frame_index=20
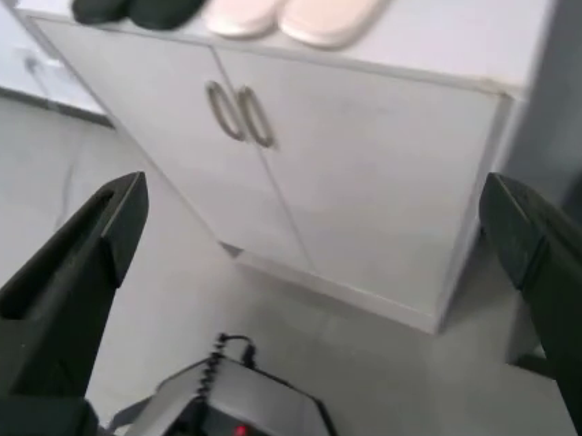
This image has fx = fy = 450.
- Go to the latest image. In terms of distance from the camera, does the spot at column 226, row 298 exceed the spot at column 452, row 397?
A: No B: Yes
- B: Yes
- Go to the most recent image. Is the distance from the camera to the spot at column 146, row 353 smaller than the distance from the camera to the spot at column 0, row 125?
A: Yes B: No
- A: Yes
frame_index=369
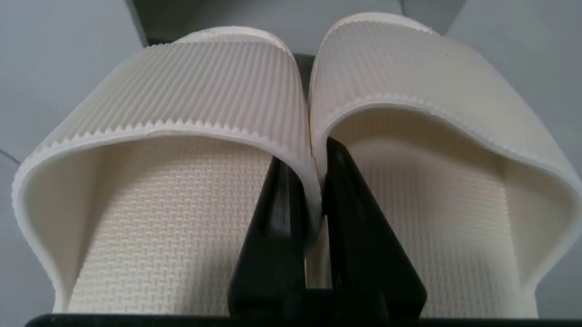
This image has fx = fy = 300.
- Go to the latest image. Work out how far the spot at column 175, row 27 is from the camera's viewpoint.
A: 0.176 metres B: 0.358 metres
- B: 0.358 metres
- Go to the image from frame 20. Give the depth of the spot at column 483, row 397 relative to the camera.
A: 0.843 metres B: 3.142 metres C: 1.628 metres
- A: 0.843 metres
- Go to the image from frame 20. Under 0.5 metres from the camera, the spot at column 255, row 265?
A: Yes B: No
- B: No
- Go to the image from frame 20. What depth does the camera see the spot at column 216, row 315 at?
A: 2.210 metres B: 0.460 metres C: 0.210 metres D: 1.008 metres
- D: 1.008 metres
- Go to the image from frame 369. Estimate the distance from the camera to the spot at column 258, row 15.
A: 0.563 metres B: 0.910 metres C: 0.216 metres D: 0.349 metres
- D: 0.349 metres
